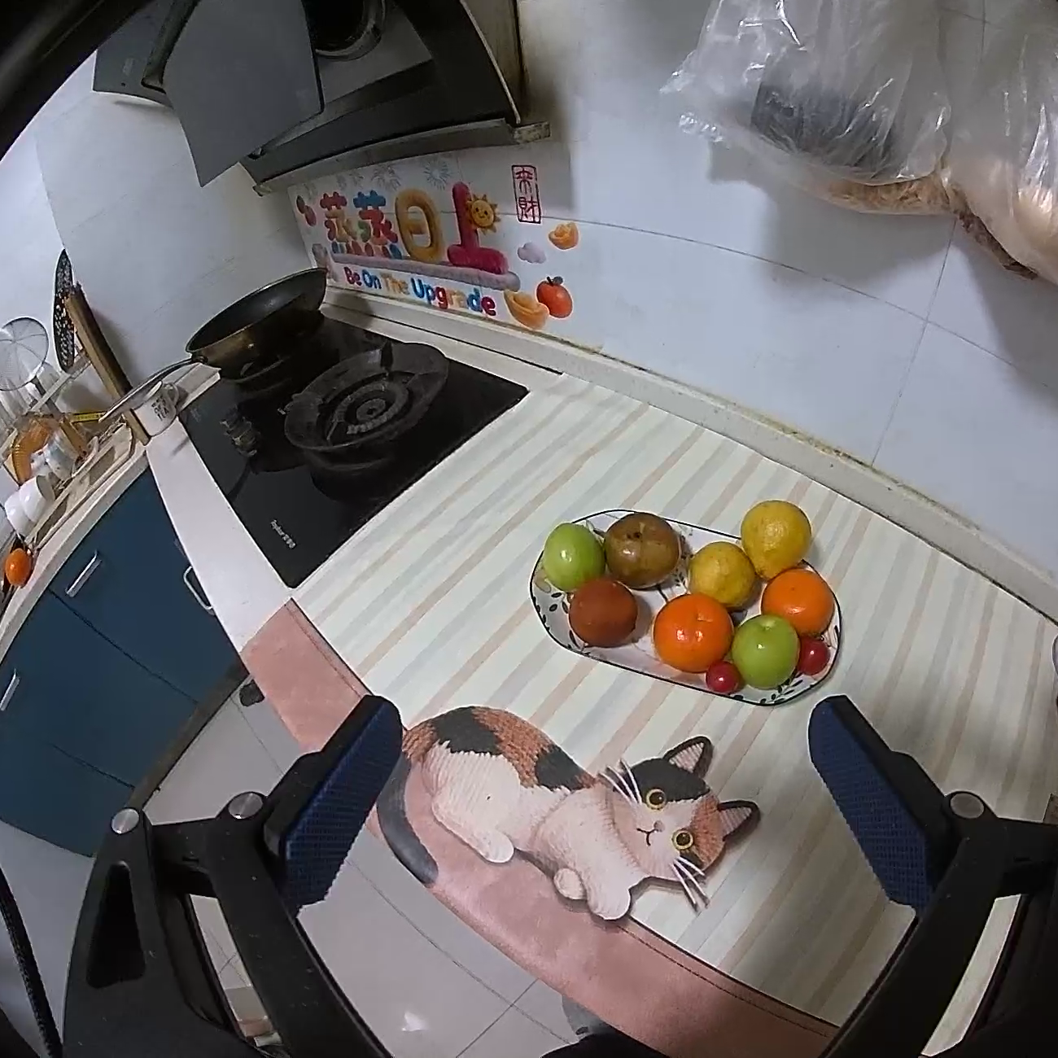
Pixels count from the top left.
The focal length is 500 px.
(1) Quick check: width of the brown fruit @ 601,615 in cm? Digits only.
Solution: 5.5
(2) I'd like to know which is nearer the camera: the pan @ 257,325 or the brown fruit @ 601,615.
Solution: brown fruit
(3) Could you work out the distance between the pan @ 257,325 and the white patterned plate @ 637,655 in cm? Digits only.
Solution: 78.6
